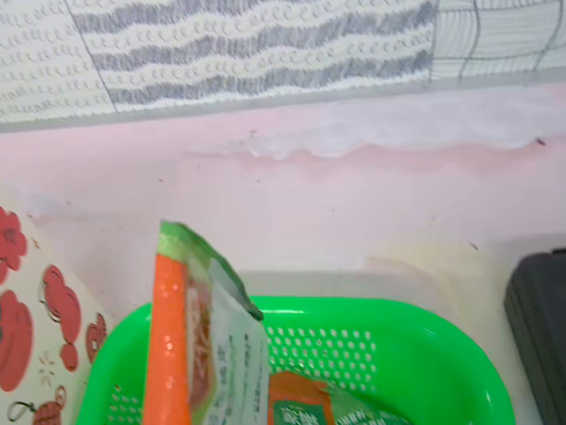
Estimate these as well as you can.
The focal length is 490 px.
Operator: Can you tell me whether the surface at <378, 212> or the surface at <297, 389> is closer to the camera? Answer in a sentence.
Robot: Of the surface at <378, 212> and the surface at <297, 389>, nearest the camera position is the surface at <297, 389>.
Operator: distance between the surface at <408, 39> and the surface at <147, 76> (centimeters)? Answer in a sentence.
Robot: The 3D distance between the surface at <408, 39> and the surface at <147, 76> comes to 31.7 cm.
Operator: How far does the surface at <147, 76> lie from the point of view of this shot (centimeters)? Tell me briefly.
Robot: The scene depth at the surface at <147, 76> is 65.7 cm.
